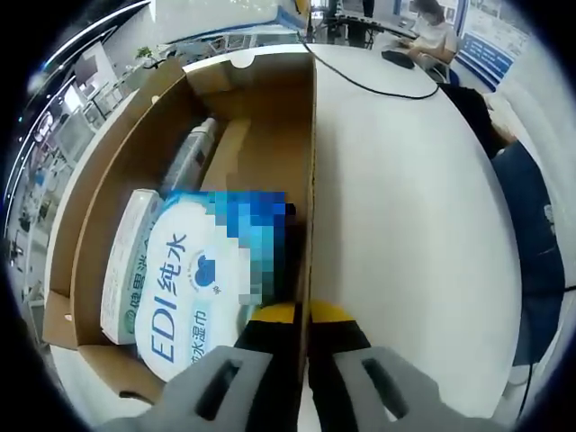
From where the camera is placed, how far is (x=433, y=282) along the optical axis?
12.8cm

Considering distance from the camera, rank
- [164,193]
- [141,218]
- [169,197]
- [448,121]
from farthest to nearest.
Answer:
[448,121] > [164,193] > [169,197] > [141,218]

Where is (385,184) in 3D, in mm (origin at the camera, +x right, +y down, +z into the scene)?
(85, -32, 170)

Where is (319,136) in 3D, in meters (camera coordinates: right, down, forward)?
(0.022, -0.092, 0.200)

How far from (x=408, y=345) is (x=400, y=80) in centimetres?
45.7

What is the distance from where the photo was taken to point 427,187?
0.552 feet

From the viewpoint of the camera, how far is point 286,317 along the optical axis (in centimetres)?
8.0

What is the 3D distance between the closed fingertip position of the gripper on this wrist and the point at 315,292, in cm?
1.8

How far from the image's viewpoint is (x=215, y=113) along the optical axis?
0.201 meters

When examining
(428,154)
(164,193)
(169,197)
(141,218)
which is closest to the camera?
(141,218)

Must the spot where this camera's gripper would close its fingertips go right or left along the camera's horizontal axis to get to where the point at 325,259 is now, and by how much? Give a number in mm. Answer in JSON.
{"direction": "right", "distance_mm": 23}

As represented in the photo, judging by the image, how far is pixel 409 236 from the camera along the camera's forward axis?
0.484ft

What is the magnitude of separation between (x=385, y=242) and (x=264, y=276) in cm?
10.6

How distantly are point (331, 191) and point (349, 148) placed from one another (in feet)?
0.200

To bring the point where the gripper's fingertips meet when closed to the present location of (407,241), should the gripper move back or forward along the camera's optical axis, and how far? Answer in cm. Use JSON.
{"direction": "forward", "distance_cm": 2.1}

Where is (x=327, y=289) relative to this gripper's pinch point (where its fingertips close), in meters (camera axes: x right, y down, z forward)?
(0.023, 0.004, 0.009)

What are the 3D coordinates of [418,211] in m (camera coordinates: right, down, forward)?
(0.116, -0.006, 0.157)

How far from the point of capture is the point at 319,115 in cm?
21.8

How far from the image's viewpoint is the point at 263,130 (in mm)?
204

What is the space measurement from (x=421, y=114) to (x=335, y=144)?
0.187m

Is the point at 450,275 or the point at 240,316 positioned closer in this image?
the point at 240,316

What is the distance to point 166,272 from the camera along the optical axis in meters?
0.081

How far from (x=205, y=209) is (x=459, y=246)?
0.732ft

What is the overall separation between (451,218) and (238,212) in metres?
0.202

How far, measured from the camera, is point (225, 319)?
7.2 cm

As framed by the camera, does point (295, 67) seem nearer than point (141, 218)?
No

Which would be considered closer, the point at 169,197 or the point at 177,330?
the point at 177,330
